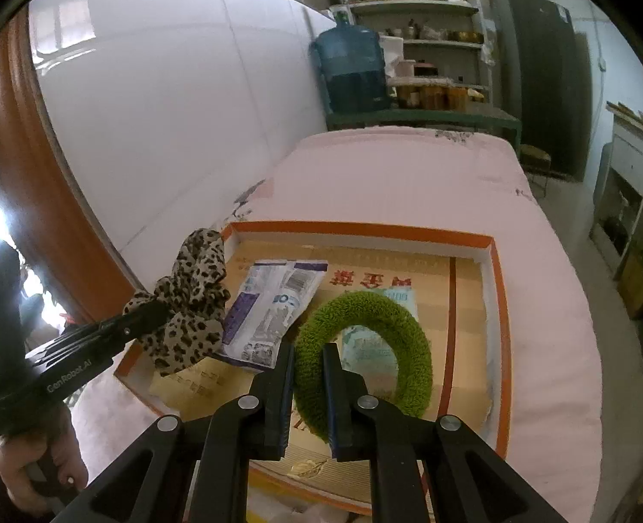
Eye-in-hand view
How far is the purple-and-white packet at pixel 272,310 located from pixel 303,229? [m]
That's roughly 0.112 m.
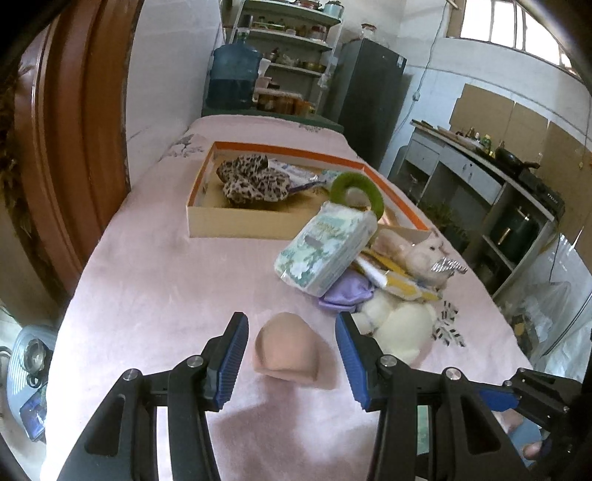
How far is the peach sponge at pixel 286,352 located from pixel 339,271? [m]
That's roughly 0.070 m.
